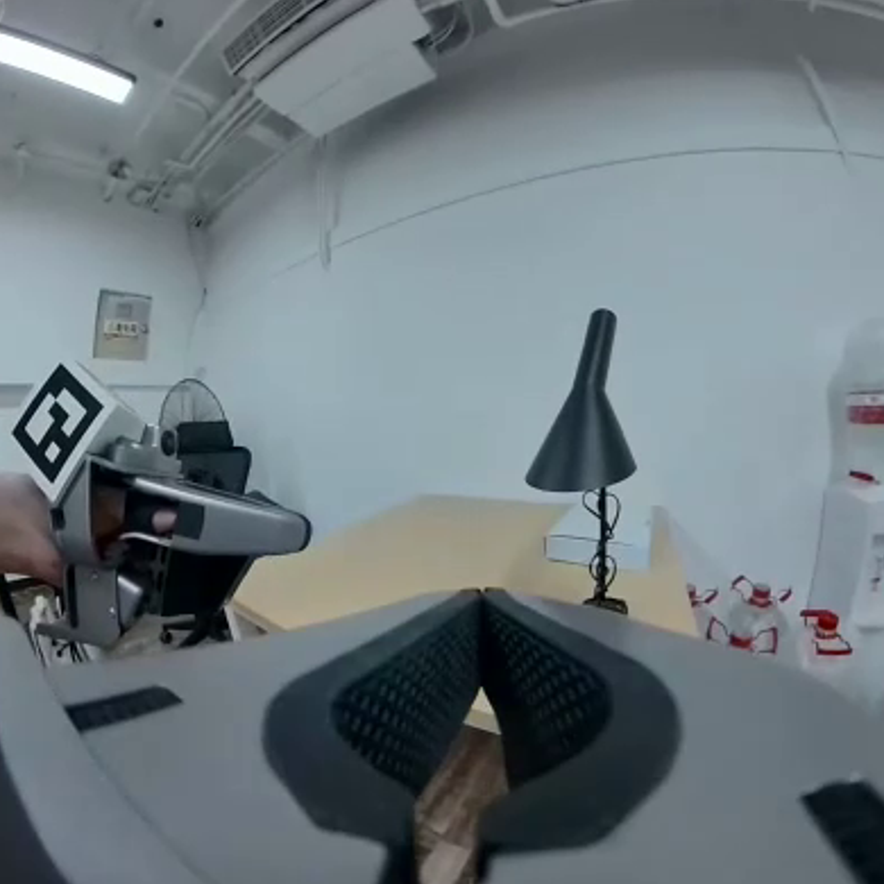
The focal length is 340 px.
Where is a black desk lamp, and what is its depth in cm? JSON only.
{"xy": [585, 454], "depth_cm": 40.4}
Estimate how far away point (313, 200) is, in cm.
189.1
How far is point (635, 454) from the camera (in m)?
1.21
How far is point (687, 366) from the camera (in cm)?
113.0
